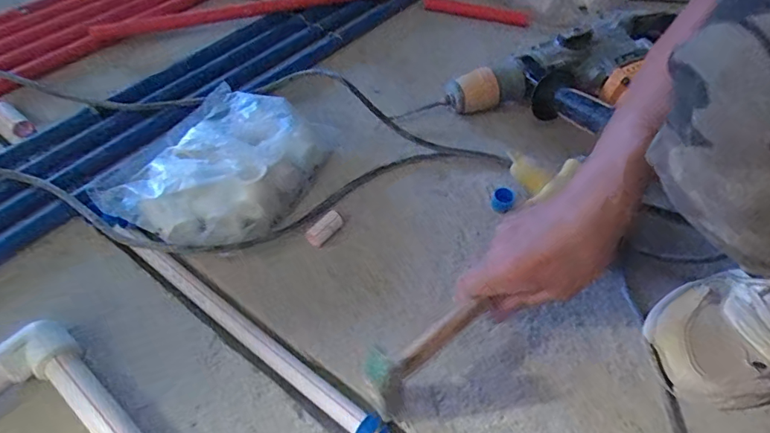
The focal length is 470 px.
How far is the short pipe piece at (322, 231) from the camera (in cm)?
50.2
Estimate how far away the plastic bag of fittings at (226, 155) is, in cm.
52.2
